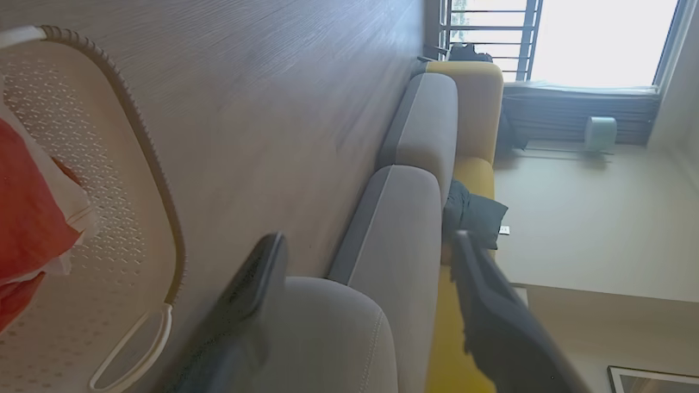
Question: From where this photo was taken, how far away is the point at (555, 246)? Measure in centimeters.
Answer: Roughly 257.2 centimeters.

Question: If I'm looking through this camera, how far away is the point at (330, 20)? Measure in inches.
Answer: Maybe 50.7 inches.

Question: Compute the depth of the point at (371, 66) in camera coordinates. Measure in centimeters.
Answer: Depth: 179.2 centimeters.

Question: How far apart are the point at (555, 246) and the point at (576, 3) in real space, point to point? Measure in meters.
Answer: Somewhere around 2.019 meters.

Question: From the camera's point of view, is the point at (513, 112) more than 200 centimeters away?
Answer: Yes.

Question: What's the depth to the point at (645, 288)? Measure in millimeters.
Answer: 2294 millimeters from the camera.

